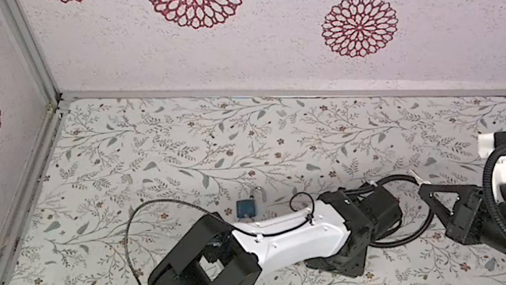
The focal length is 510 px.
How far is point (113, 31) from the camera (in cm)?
113.7
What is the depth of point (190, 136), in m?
1.159
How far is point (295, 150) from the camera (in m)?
1.137
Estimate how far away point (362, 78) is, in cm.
126.4
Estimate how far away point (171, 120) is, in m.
1.187
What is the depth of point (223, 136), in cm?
116.0
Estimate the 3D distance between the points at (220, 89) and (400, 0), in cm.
47.0
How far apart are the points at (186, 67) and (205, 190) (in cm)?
32.7
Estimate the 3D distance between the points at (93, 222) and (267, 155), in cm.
38.4
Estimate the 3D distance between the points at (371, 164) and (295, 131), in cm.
18.8
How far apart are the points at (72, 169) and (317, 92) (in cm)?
59.5
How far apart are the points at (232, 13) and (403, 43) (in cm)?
39.9
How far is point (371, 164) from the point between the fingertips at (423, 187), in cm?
40.0
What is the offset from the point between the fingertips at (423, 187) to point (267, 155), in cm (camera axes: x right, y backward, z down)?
-22.0, -41.2, -3.5
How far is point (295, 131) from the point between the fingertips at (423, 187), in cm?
49.1
